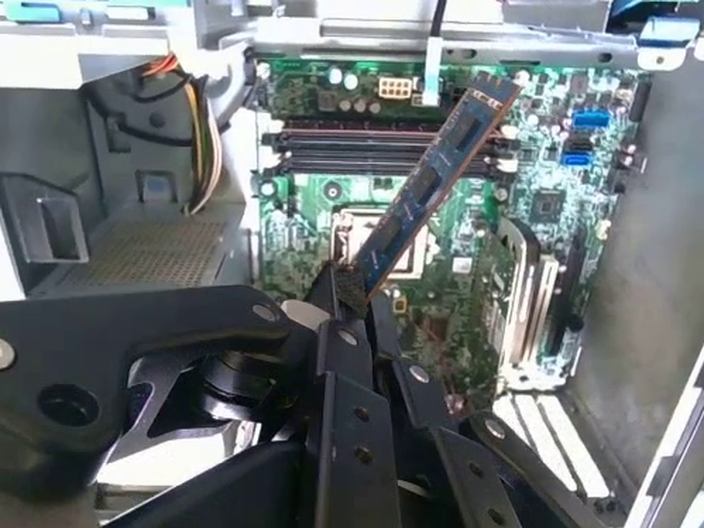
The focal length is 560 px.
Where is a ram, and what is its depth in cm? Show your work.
Position in the image: (436, 180)
Endpoints: (361, 274), (504, 77)
Span in the image = √((504 - 361)² + (274 - 77)²) = 243 px
Actual span ≈ 6.1 cm
Distance = focal length × actual span / span in the image = 560 × 6.1 / 243 = 14.1 cm
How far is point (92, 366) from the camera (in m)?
0.07
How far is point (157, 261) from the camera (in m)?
0.30
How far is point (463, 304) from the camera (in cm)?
42.0
